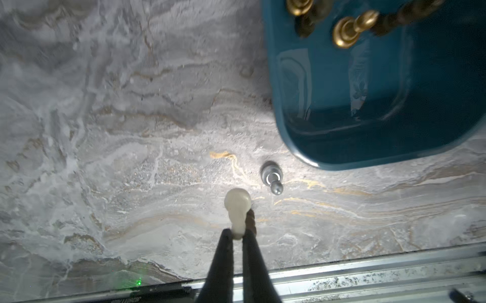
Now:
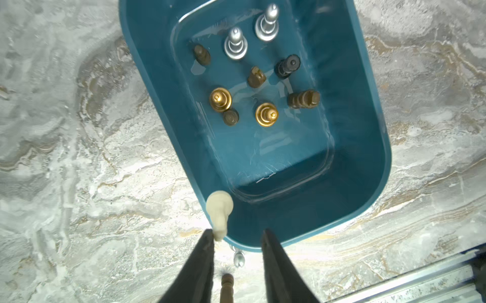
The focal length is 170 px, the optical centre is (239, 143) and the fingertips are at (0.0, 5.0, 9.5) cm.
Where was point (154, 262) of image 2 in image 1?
[174, 178]
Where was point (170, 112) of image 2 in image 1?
out of view
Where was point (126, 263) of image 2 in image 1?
[144, 172]
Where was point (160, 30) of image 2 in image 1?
out of view
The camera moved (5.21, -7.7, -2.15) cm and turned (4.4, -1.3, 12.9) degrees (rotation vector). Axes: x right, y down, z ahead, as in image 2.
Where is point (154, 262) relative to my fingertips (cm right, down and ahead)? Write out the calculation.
Match in image 1: (174, 178)
Lens distortion: small, but non-square pixels can throw off triangulation
Depth ≈ 22.5 cm
Right of the camera ≈ -11.3 cm
Down from the camera ≈ 14.9 cm
From the fingertips = (right, down, depth) − fingertips = (-11.3, 14.9, 22.5) − (0.0, 5.0, 9.5) = (-11.3, 9.9, 13.0) cm
Would the fingertips close on that exact spot? no
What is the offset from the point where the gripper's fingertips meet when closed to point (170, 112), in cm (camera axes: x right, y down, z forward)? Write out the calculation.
Match in image 1: out of view, so can't triangulate
Depth ≈ 14.2 cm
Right of the camera ≈ -5.7 cm
Down from the camera ≈ -2.4 cm
From the fingertips = (right, down, depth) − fingertips = (-5.7, -2.4, 14.2) − (0.0, 5.0, 9.5) = (-5.7, -7.4, 4.7) cm
Would the fingertips close on that exact spot? no
